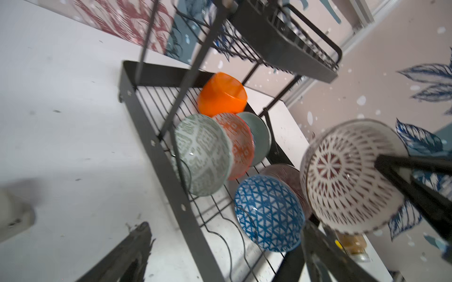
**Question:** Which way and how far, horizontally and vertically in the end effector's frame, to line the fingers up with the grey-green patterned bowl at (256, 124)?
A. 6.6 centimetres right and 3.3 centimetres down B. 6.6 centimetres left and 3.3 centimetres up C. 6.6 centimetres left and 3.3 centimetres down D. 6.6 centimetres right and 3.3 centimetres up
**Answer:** A

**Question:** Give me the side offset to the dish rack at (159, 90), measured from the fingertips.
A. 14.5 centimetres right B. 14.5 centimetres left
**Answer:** B

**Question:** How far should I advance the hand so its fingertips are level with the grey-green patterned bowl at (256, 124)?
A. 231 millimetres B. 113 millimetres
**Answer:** A

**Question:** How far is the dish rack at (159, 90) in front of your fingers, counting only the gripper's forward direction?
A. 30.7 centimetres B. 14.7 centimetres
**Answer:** A

